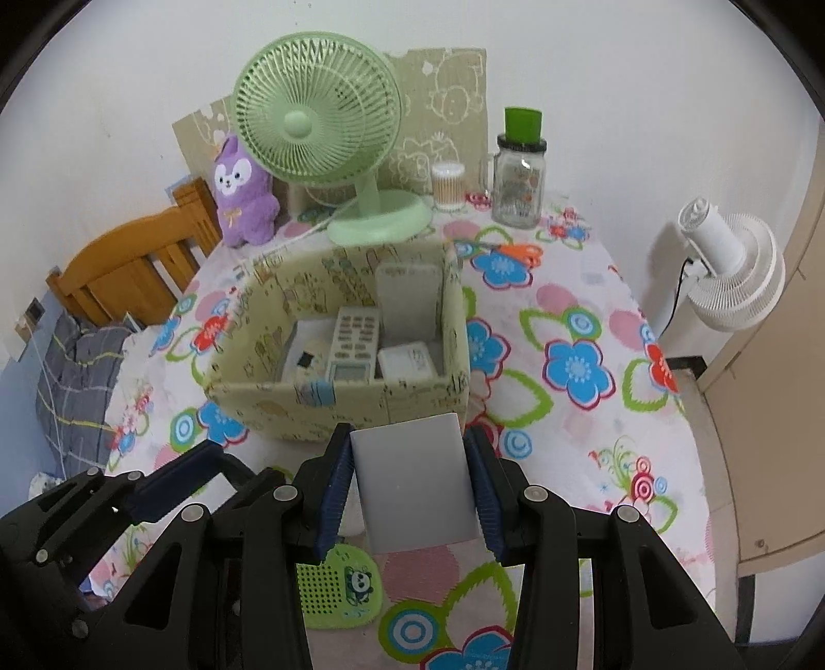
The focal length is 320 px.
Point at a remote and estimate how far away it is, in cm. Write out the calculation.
Pixel: (353, 352)
Edge pixels: (332, 342), (377, 347)
Apparent size = √((377 − 332)² + (347 − 342)²) = 45 px
True size ≈ 4.4 cm
Distance from the camera = focal length × true size ÷ apparent size = 320 × 4.4 ÷ 45 = 31.3 cm
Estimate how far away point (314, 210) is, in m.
0.562
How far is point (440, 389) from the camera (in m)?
0.189
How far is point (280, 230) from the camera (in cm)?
53.4
